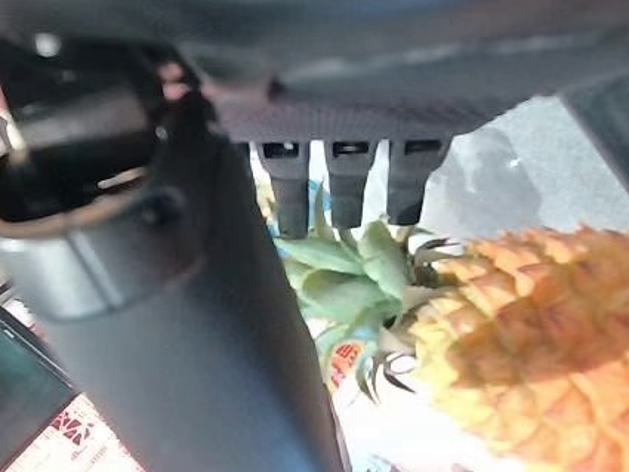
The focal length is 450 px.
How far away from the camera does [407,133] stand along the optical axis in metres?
0.081

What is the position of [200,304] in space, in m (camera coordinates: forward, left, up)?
(0.061, 0.016, -0.010)

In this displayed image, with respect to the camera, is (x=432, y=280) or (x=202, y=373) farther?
(x=432, y=280)

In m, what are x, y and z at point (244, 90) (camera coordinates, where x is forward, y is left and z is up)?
(0.061, 0.010, 0.019)

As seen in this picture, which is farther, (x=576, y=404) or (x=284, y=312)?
(x=576, y=404)

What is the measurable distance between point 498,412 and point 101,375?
0.131 m

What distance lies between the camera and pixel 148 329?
5.9cm

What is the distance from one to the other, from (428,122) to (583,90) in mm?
302

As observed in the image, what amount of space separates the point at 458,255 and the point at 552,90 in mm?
123

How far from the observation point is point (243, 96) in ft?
0.205

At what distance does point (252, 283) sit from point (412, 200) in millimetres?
82

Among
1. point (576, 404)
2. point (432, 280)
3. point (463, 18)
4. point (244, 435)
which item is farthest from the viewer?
point (432, 280)

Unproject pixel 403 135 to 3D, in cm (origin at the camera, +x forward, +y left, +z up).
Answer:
(8.2, -1.6, 1.8)

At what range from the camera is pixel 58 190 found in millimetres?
61

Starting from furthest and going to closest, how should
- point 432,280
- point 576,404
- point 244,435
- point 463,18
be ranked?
point 432,280
point 576,404
point 244,435
point 463,18

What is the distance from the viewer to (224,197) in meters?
0.062

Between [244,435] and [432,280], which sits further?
[432,280]

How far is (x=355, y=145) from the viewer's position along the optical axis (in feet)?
0.415

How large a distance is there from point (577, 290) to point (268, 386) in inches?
4.82

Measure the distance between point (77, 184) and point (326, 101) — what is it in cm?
3.6

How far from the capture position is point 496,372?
149 mm

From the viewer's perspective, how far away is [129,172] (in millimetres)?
60

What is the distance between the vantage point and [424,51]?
0.054 metres
